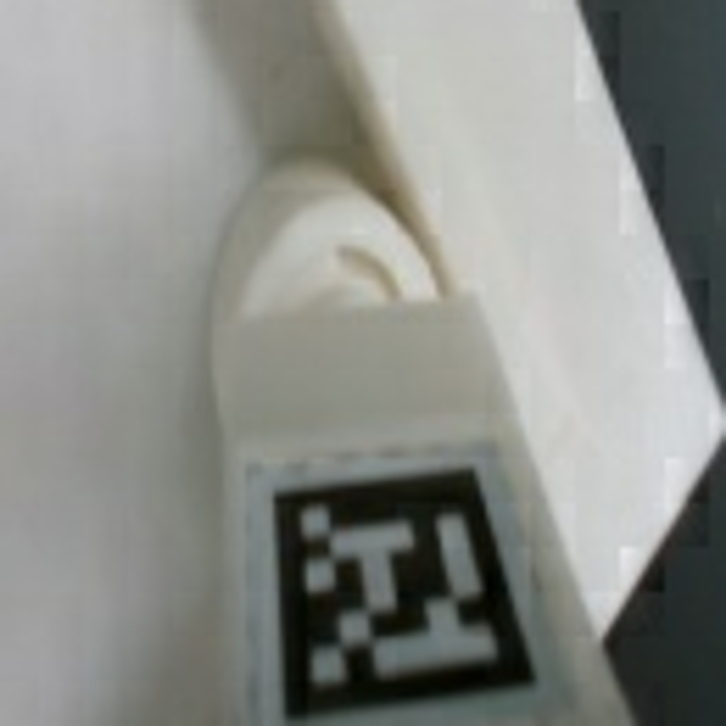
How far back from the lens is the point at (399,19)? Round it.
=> 0.12 metres.
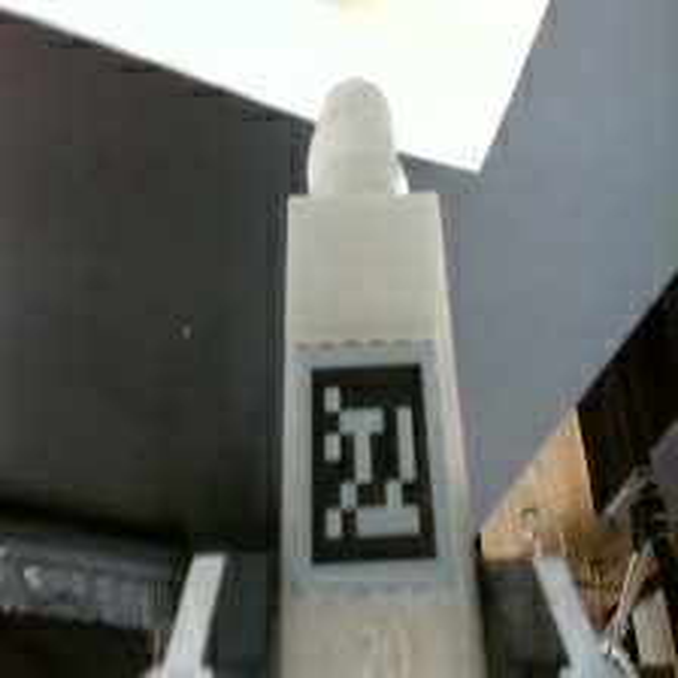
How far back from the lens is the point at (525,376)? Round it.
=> 0.33 metres.
